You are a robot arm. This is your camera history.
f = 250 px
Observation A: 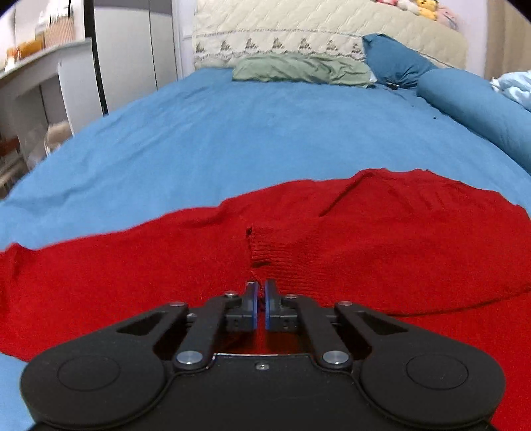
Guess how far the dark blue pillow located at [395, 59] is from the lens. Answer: It's roughly 97.3 cm from the lens.
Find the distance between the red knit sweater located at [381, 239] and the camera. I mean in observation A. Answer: Estimated at 17.9 cm.
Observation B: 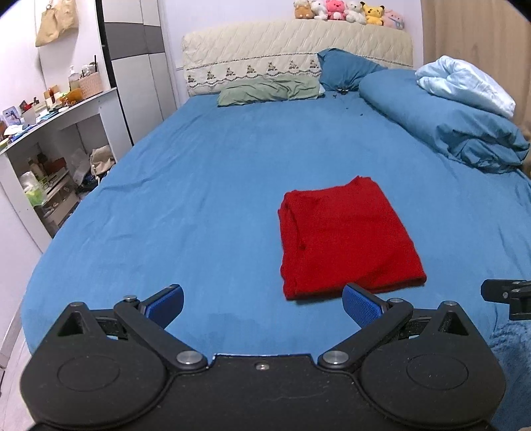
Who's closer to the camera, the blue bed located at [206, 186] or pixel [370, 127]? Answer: That would be the blue bed located at [206, 186].
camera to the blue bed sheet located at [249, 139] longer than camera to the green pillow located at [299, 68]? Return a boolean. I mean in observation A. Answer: False
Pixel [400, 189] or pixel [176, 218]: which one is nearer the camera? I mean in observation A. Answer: Pixel [176, 218] is nearer.
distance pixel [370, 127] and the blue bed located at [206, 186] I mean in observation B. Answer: It's about 67.6 cm.
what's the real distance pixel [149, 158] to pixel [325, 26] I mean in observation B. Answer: That's roughly 156.6 cm.
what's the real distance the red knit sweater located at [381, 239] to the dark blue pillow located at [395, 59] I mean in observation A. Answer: Just about 134.6 cm.
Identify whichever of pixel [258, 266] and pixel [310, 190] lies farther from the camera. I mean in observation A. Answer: Pixel [310, 190] lies farther out.
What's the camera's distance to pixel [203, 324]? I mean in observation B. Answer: 29.4 cm.
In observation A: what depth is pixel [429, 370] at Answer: Maybe 4.5 cm.
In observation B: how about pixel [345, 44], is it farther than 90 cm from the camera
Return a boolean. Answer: True
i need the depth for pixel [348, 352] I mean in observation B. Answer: Roughly 6.1 cm from the viewpoint.
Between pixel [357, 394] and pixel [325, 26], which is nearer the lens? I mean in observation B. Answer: pixel [357, 394]
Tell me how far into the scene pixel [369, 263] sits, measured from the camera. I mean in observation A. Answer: Close to 16.2 cm.
